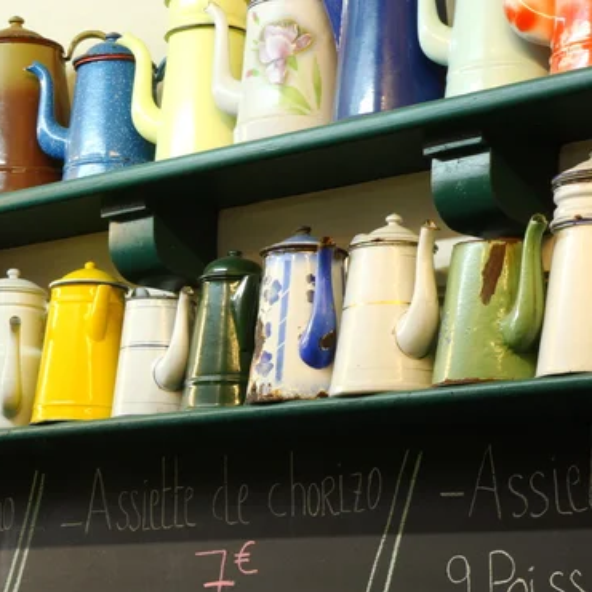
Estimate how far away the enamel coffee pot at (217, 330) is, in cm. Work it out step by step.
Endpoints: (236, 251), (213, 407)
True size ≈ 20.9 cm
Size in the image = √((236 − 213)² + (407 − 251)²) = 158 px
Focal length ≈ 2350 px
Distance = focal length × true size ÷ size in the image = 2350 × 20.9 ÷ 158 = 310.9 cm
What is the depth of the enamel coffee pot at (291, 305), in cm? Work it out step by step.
Endpoints: (306, 227), (288, 401)
True size ≈ 22.1 cm
Size in the image = √((306 − 288)² + (401 − 227)²) = 175 px
Distance = focal length × true size ÷ size in the image = 2350 × 22.1 ÷ 175 = 296.8 cm
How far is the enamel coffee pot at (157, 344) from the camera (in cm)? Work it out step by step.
Endpoints: (162, 290), (145, 415)
True size ≈ 17.4 cm
Size in the image = √((162 − 145)² + (415 − 290)²) = 126 px
Distance = focal length × true size ÷ size in the image = 2350 × 17.4 ÷ 126 = 324.5 cm
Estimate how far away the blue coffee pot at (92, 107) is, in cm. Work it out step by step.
Endpoints: (104, 35), (132, 166)
True size ≈ 19.6 cm
Size in the image = √((132 − 104)² + (166 − 35)²) = 134 px
Distance = focal length × true size ÷ size in the image = 2350 × 19.6 ÷ 134 = 343.7 cm
